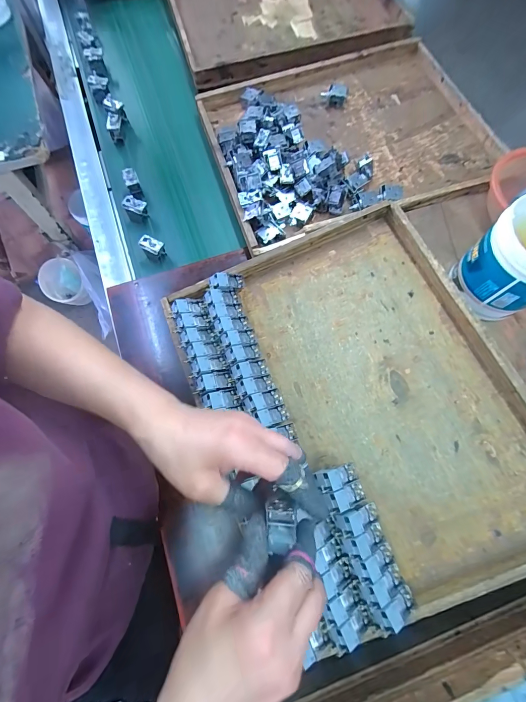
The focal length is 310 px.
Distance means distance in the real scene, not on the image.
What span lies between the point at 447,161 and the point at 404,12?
0.353 m

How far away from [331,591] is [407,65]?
35.48 inches

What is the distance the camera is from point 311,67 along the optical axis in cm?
61.0

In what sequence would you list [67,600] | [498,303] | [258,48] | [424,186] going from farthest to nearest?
[258,48] → [424,186] → [498,303] → [67,600]

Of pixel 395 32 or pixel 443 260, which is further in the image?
pixel 395 32

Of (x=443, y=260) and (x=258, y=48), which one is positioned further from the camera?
(x=258, y=48)

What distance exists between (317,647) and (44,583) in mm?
302

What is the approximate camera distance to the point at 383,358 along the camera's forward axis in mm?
446

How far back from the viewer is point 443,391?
421 millimetres

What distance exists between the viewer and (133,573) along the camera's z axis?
0.356 meters

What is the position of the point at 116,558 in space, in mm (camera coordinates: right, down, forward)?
(-149, 211, 320)

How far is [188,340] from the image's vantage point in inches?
17.13

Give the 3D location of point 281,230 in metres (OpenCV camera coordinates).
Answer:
(0.031, -0.204, 0.529)

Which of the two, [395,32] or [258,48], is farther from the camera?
[258,48]

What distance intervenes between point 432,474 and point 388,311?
0.742ft

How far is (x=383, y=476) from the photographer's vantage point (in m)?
0.408

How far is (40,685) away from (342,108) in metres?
0.836

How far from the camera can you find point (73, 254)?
0.815m

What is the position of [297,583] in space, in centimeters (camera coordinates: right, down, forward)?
(2.4, 16.1, 21.7)

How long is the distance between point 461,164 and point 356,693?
30.29 inches

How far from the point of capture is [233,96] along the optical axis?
0.621 m

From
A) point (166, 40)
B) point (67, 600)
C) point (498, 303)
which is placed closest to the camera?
point (67, 600)

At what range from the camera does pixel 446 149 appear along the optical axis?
56.9cm
